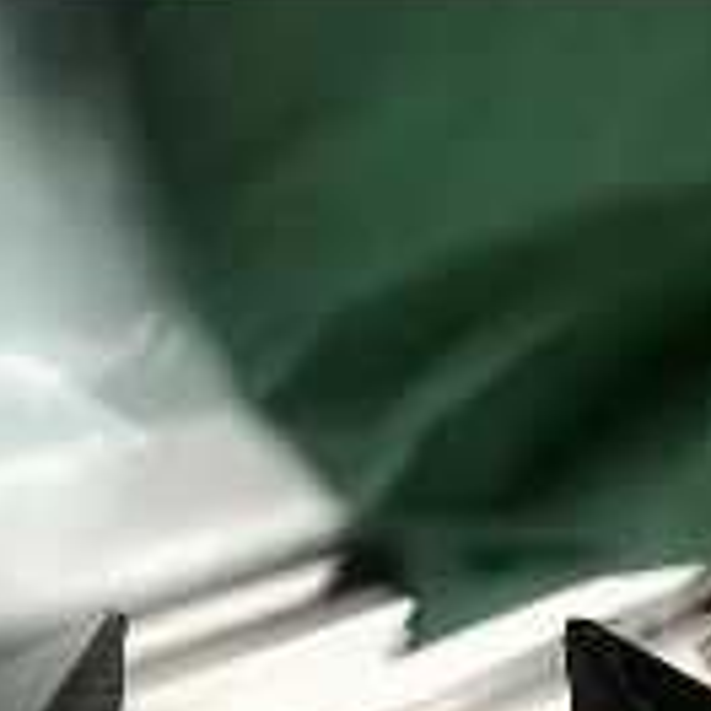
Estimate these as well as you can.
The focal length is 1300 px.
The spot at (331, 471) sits 229 mm from the camera.
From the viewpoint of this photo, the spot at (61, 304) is 158 mm away.
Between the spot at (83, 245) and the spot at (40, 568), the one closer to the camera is the spot at (83, 245).
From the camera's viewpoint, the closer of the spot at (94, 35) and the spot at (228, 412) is the spot at (94, 35).
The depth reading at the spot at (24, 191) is 141 mm.
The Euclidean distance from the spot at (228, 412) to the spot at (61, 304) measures 45 mm.
